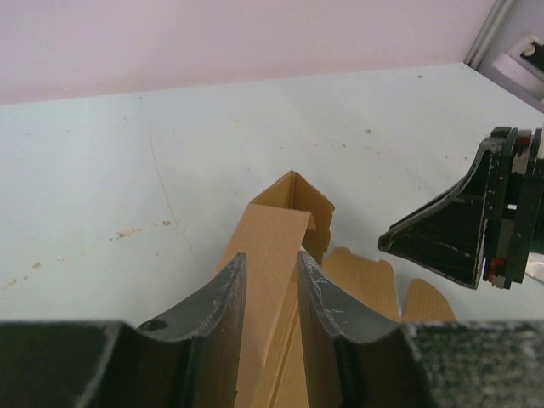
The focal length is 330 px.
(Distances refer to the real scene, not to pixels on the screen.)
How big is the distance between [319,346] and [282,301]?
0.424ft

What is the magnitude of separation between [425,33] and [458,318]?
58.7 centimetres

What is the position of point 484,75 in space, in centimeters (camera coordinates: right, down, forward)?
(46.6, -29.2, 72.9)

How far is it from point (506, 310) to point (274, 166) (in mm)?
293

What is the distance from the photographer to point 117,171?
0.390m

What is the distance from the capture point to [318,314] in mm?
81

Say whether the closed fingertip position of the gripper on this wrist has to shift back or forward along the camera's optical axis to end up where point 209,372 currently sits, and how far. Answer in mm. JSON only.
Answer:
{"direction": "back", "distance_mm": 88}

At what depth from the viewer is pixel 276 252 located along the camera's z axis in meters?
0.221

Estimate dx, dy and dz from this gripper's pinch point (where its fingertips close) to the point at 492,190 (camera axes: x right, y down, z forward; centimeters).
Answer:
(13.4, -2.7, 5.0)

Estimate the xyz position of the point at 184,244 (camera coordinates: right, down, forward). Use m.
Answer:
(-0.090, 0.037, 0.330)

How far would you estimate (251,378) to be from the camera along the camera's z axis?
0.544 ft

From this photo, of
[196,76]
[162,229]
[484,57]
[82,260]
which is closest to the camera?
[82,260]

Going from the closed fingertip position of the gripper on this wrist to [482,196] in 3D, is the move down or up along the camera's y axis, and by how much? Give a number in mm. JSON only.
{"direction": "up", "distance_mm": 24}

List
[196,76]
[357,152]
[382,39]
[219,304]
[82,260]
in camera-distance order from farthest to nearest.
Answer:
[382,39] > [196,76] > [357,152] > [82,260] > [219,304]

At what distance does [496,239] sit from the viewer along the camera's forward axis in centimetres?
20.6

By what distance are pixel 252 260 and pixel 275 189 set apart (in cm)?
7.3

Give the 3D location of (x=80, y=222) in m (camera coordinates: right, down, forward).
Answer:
(-0.198, 0.016, 0.335)

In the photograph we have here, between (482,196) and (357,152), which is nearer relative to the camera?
(482,196)

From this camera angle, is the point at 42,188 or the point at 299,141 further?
the point at 299,141

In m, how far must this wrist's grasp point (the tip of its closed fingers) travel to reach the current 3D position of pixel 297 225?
0.089

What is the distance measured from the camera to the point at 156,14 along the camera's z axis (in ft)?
1.492

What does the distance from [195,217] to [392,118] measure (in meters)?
0.364

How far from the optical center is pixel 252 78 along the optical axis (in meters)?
0.586

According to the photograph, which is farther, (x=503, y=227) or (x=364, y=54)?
(x=364, y=54)

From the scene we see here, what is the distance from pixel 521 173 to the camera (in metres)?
0.189

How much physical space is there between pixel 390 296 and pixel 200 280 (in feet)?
0.586

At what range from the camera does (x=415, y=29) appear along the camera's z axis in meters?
0.643
